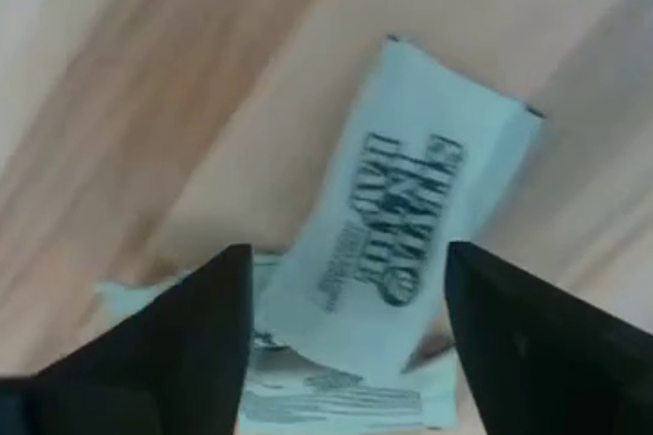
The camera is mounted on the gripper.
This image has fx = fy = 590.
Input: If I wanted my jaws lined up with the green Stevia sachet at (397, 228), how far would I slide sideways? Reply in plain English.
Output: It's 0.8cm right.
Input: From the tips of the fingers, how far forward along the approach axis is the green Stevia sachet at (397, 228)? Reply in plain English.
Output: Estimated 0.6cm.
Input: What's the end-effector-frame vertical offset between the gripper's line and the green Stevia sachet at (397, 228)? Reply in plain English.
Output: It's 0.6cm up.
